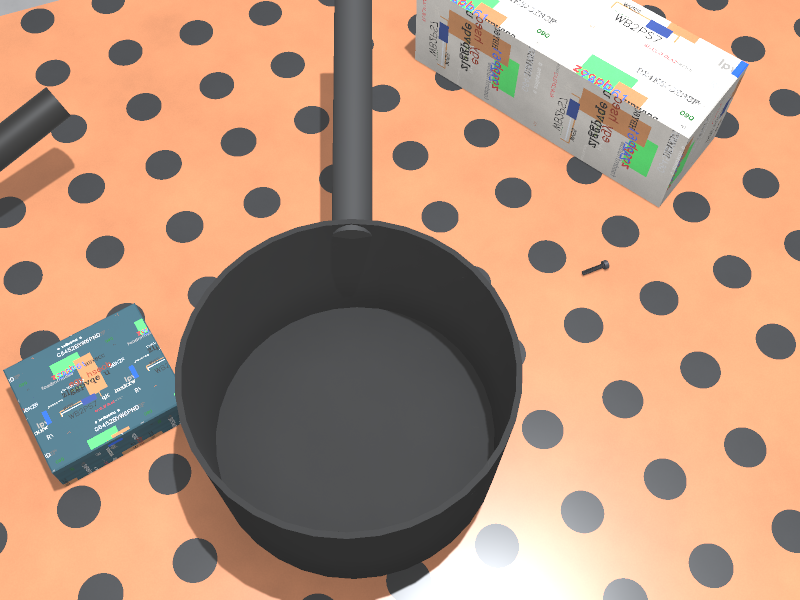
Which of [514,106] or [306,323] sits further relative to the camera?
[514,106]

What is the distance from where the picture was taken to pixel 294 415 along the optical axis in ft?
1.867

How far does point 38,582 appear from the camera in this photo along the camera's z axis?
1.733ft

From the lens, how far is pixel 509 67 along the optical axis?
0.636 meters

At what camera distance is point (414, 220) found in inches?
25.04

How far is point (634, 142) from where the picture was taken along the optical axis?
61.0 cm

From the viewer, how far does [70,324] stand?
60.0cm

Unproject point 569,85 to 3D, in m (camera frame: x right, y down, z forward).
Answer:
(0.105, -0.132, 0.610)

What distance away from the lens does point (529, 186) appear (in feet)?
2.129

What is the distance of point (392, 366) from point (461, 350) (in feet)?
0.138

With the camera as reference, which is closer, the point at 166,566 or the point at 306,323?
the point at 166,566

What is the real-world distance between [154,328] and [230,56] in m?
0.216

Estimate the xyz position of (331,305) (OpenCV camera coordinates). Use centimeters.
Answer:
(-4.1, 0.3, 59.7)

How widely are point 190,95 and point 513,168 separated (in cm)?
22.8

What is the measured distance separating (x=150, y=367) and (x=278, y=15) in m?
0.296

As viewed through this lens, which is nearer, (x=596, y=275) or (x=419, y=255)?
(x=419, y=255)

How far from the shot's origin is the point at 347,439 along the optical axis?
1.845ft
